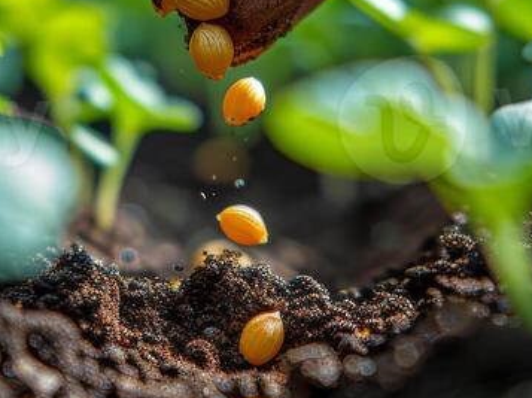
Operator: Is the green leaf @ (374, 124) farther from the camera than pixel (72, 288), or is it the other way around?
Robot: I'd go with pixel (72, 288).
